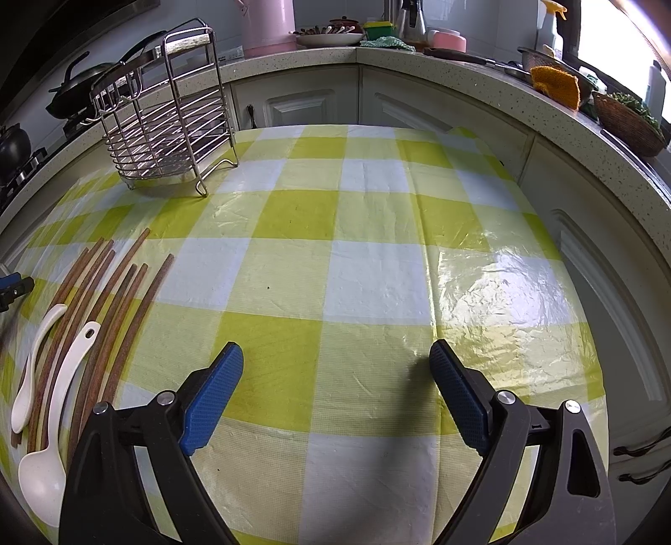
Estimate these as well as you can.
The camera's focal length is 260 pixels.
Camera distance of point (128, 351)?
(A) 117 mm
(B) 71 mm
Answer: (A)
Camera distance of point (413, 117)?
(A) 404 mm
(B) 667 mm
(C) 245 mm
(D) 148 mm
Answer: (A)
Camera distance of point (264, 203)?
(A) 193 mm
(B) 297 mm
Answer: (A)
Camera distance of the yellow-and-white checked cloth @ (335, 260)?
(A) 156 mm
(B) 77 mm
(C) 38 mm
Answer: (A)
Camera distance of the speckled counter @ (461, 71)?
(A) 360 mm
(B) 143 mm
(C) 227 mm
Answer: (C)
